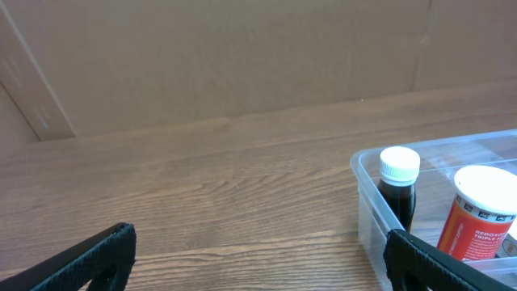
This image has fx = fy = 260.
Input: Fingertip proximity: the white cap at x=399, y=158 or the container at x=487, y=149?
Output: the white cap
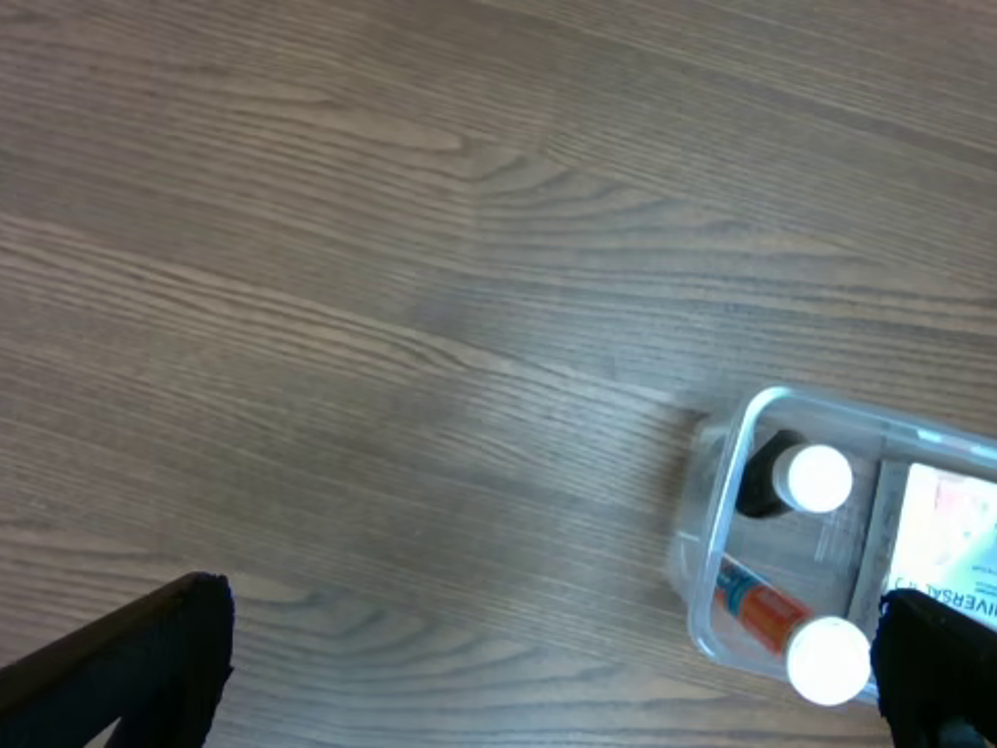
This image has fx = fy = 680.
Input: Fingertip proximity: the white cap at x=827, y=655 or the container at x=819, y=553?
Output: the white cap
